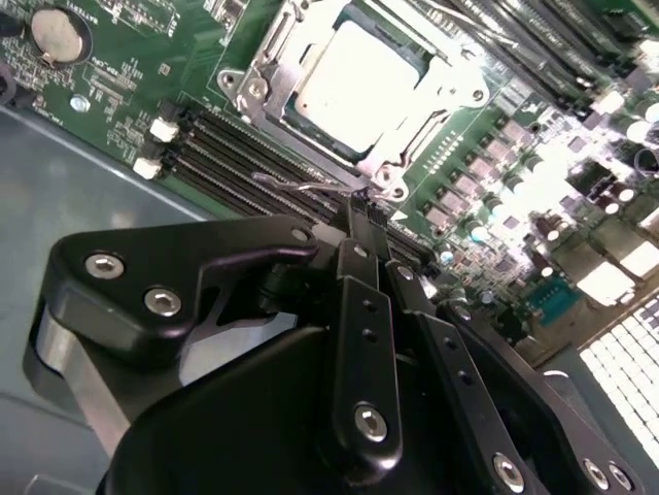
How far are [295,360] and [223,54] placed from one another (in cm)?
14.5

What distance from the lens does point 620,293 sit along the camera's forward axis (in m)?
0.193

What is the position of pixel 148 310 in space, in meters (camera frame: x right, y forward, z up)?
(-0.030, 0.068, -0.011)

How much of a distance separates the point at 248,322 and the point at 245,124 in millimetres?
110

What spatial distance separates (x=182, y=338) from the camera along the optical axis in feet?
0.227

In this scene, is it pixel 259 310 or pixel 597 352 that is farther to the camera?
pixel 597 352

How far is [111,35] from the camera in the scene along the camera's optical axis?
170mm

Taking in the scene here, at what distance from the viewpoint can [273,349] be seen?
0.080 m

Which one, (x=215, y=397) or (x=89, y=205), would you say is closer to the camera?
(x=215, y=397)

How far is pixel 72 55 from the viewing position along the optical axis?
16.8 cm

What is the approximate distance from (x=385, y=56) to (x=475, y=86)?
4.2 centimetres

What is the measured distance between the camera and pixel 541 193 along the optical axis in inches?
7.90

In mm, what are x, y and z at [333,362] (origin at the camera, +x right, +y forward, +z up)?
(1, 74, -21)

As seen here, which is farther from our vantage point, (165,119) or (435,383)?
(165,119)

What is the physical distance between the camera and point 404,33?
0.164 m

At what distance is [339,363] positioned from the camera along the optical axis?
7.3cm

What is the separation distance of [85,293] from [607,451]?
106 millimetres

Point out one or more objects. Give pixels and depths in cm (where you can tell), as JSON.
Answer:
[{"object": "cpu cover", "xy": [450, 100], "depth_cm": 17.4}, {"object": "thin wire lever", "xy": [300, 186]}]
